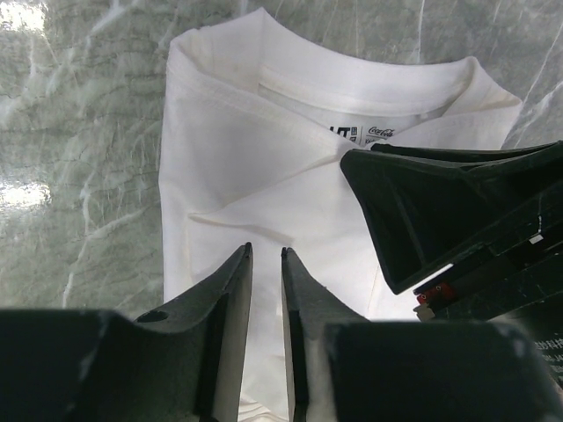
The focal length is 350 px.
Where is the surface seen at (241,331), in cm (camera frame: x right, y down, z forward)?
(-1.2, 3.7, 10.6)

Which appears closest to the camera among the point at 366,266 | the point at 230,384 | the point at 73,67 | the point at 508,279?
the point at 230,384

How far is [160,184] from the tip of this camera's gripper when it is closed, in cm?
6.4

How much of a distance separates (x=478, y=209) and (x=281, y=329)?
15.5cm

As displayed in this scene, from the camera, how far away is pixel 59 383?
30 mm

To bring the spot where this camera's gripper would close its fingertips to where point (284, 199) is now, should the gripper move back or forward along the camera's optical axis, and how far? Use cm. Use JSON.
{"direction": "forward", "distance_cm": 5.3}

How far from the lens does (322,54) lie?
18.0cm

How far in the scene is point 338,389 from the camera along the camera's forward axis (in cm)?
2.9

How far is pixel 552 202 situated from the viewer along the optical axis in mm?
102

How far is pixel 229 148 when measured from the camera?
0.564 feet

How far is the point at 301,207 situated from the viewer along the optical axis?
0.686ft

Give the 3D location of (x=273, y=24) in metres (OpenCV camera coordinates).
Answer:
(-0.003, -0.090, 0.163)

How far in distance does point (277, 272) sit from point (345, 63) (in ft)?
0.428

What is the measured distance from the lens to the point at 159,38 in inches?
5.82

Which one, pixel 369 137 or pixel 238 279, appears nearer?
pixel 238 279

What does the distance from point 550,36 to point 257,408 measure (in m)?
0.354

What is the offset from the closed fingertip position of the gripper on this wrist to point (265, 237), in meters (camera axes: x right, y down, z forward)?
(-0.003, -0.003, 0.058)

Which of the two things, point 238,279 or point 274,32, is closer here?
point 238,279

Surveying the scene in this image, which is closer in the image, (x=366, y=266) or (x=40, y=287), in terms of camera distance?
(x=40, y=287)

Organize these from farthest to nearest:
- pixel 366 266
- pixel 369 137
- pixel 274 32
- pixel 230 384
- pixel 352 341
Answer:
1. pixel 366 266
2. pixel 369 137
3. pixel 274 32
4. pixel 230 384
5. pixel 352 341

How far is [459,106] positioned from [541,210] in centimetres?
14.9

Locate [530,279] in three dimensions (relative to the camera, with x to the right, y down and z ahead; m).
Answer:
(0.081, 0.021, 0.110)

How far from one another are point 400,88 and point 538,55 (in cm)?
13.6

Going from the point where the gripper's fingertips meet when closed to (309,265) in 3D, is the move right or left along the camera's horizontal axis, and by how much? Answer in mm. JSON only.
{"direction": "right", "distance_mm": 25}

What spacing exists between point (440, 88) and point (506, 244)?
5.48 inches

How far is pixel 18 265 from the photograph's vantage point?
0.161 metres

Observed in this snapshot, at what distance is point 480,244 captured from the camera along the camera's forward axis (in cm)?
12.4
